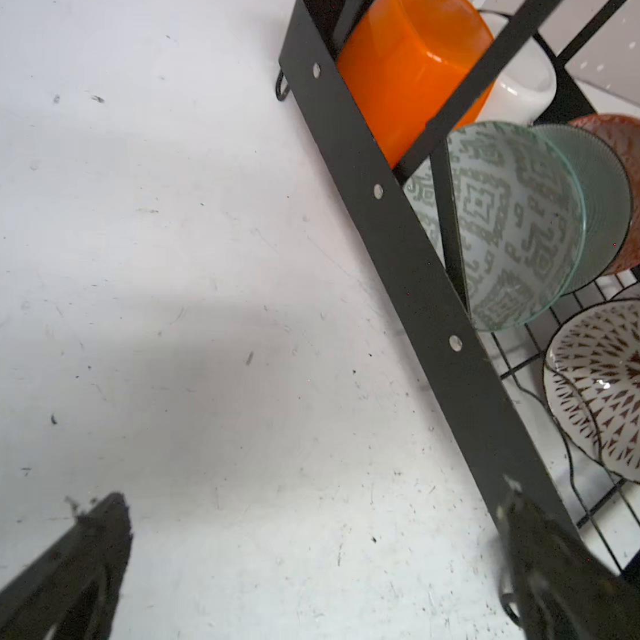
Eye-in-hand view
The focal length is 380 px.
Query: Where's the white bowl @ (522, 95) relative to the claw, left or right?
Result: right
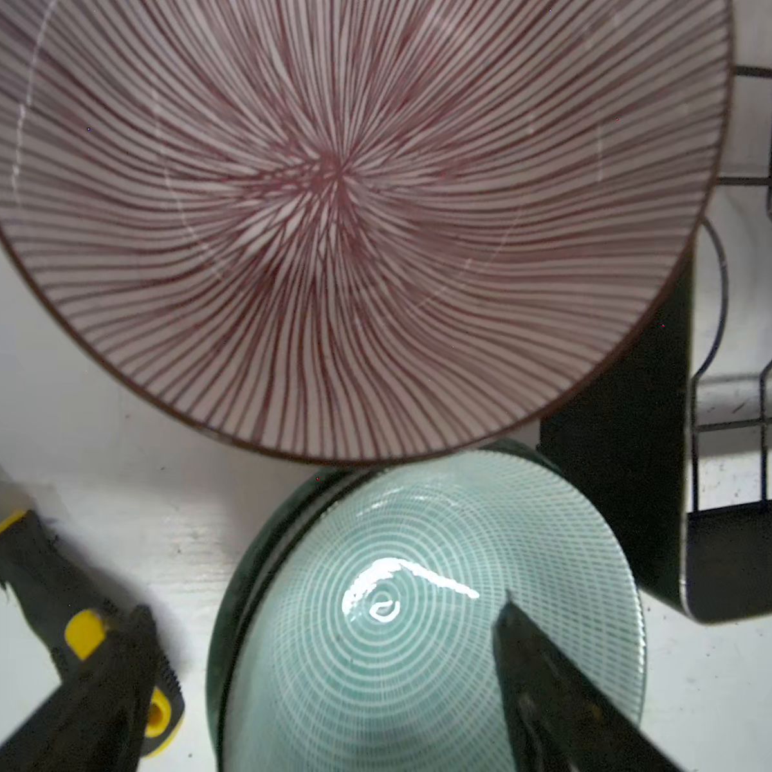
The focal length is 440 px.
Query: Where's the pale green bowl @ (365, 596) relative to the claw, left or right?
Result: right
